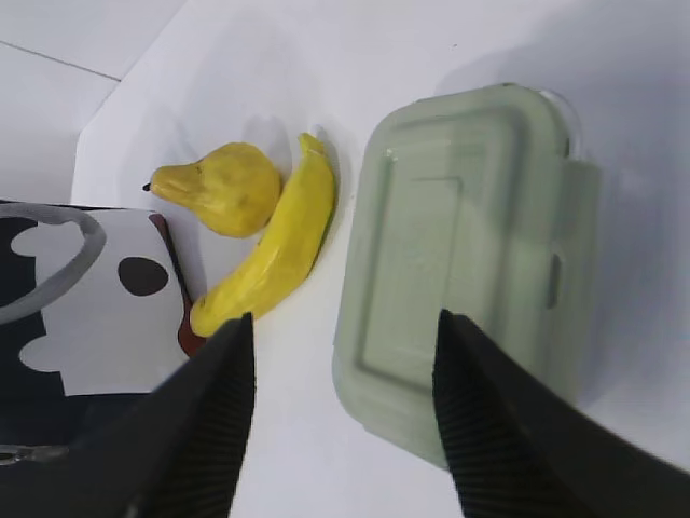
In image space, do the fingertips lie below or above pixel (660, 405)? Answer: above
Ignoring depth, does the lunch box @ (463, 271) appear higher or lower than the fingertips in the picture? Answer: higher
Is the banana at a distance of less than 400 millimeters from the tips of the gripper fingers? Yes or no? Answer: yes
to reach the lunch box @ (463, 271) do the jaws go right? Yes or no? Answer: yes
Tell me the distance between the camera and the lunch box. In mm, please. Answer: approximately 197 millimeters
